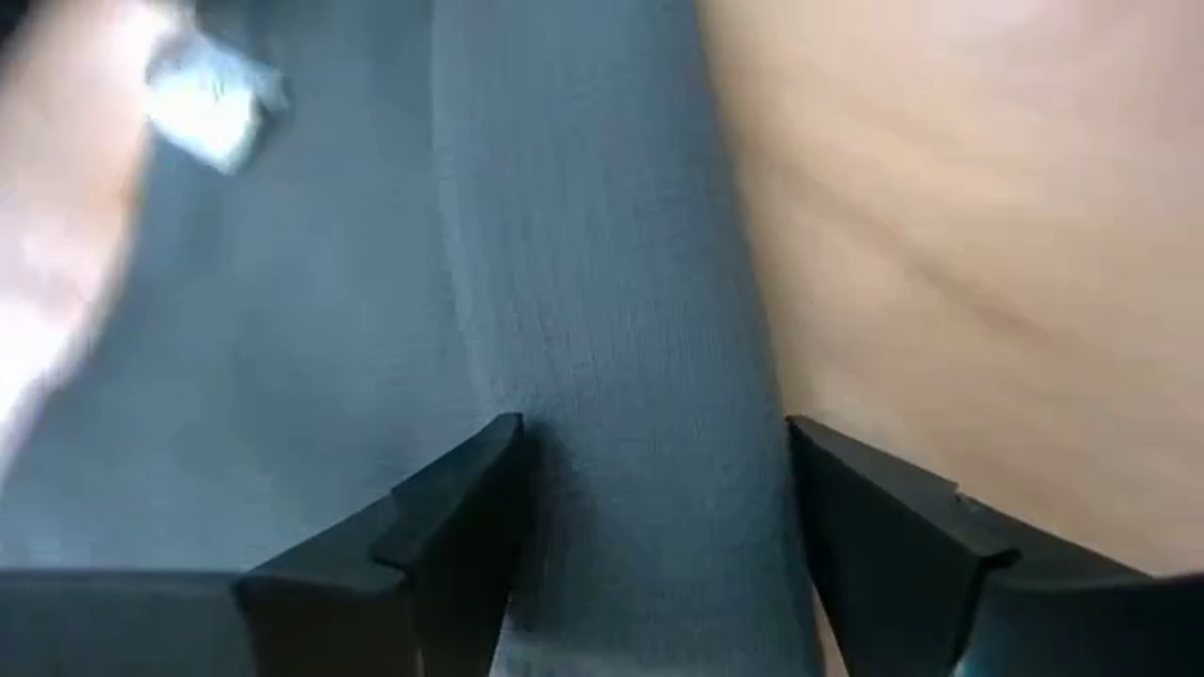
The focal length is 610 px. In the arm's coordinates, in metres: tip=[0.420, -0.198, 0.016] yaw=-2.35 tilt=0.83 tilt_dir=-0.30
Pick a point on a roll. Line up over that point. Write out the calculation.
Roll: at (621, 378)
Spot straight below the gripper: (664, 450)
Error right in the picture ≈ -0.008 m
Error up in the picture ≈ 0.013 m
Picture right, in the arm's axes = (cos(yaw), sin(yaw)) = (cos(-2.35), sin(-2.35)) = (-0.703, -0.711)
Picture up, in the arm's axes = (-sin(yaw), cos(yaw)) = (0.711, -0.703)
Move = error right × picture right + error up × picture up = -0.008 × (-0.703, -0.711) + 0.013 × (0.711, -0.703) = (0.015, -0.003) m
Goal = tip + move = (0.420, -0.198) + (0.015, -0.003) = (0.435, -0.201) m
Length of the move = √(0.015² + (-0.003)²) = 0.015 m
Lined up before moving (within 0.02 m)? 0.015 < 0.02, so yes
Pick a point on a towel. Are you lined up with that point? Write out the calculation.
Towel: at (649, 548)
Spot straight below the gripper: (664, 450)
Error right in the picture ≈ -0.004 m
Error up in the picture ≈ -0.017 m
Picture right, in the arm's axes = (cos(yaw), sin(yaw)) = (cos(-2.35), sin(-2.35)) = (-0.703, -0.711)
Picture up, in the arm's axes = (-sin(yaw), cos(yaw)) = (0.711, -0.703)
Move = error right × picture right + error up × picture up = -0.004 × (-0.703, -0.711) + (-0.017) × (0.711, -0.703) = (-0.009, 0.015) m
Goal = tip + move = (0.420, -0.198) + (-0.009, 0.015) = (0.411, -0.183) m
Length of the move = √((-0.009)² + 0.015²) = 0.017 m
Lined up (within 0.02 m)? 0.017 < 0.02, so yes
